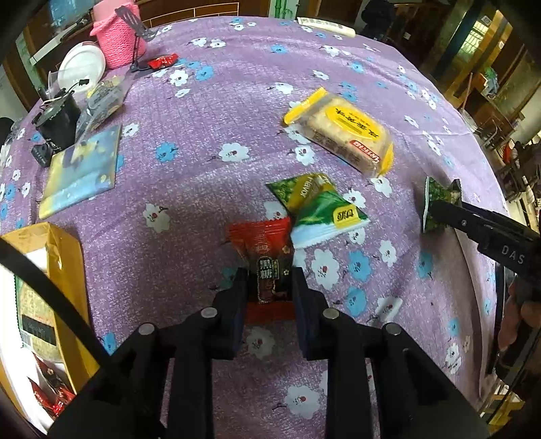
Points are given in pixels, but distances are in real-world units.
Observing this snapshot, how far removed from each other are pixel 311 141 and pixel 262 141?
1.76 inches

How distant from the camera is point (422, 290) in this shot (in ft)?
0.439

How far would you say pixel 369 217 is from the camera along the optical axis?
15.0 centimetres

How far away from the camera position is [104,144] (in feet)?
0.469

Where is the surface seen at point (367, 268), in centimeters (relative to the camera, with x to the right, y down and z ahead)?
(7.1, 3.3, 13.5)

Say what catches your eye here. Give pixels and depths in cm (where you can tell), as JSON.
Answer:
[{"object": "white lid", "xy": [81, 68]}, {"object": "black cup", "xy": [57, 118]}, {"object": "pink knitted jar", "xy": [118, 34]}, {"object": "blue booklet", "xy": [81, 169]}, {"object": "yellow cracker pack", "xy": [341, 132], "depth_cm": 15.5}, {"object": "small red packet", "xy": [162, 61], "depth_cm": 19.0}]

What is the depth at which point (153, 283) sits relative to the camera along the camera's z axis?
0.379 ft

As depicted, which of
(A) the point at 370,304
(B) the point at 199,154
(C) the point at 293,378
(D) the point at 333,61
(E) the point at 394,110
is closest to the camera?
(C) the point at 293,378

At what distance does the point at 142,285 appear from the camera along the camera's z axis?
11.4 cm

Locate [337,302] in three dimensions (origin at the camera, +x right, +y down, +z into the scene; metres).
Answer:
(0.046, 0.052, 0.125)

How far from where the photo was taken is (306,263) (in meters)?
0.131

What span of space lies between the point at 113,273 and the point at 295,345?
13.2 cm

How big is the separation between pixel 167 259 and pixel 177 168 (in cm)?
7.1

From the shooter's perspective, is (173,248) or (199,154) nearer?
(173,248)

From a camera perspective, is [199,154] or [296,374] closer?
[296,374]

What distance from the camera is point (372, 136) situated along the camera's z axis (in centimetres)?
15.9

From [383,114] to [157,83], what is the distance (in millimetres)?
280

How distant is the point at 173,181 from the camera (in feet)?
0.455
